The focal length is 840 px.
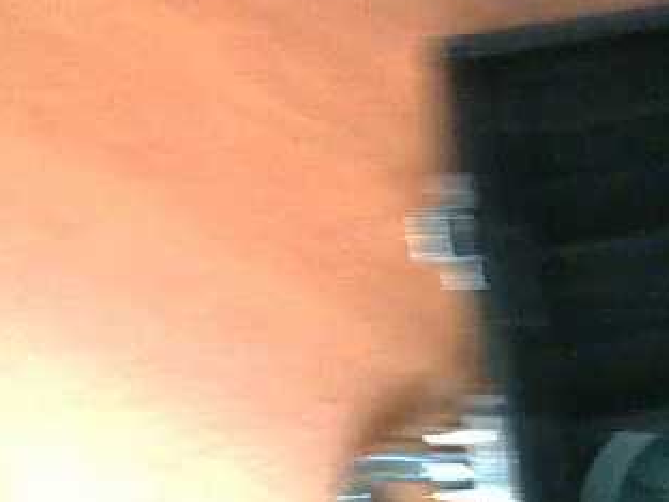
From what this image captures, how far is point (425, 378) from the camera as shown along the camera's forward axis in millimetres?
230

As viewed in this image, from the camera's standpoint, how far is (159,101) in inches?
8.61

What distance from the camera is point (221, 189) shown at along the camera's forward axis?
22.2cm

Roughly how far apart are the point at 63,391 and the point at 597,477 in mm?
142

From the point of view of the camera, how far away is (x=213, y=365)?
0.229m

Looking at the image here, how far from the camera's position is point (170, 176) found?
0.222 m

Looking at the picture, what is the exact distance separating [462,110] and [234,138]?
6.4 cm

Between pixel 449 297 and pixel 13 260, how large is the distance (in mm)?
116

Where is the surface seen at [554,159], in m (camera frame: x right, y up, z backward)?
(0.056, 0.023, -0.213)

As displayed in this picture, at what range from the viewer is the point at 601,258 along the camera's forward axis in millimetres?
218

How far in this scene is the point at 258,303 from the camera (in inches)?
8.93

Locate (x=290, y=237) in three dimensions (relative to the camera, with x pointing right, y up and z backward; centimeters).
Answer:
(-1.2, 0.4, -22.4)

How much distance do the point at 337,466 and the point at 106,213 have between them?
0.092 meters

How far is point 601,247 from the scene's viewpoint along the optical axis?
21.7 cm

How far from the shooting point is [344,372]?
0.230 metres

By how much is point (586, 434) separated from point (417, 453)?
0.137 feet

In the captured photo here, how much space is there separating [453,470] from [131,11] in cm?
14.2

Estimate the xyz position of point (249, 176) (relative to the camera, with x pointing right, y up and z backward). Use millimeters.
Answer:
(-22, 20, -222)
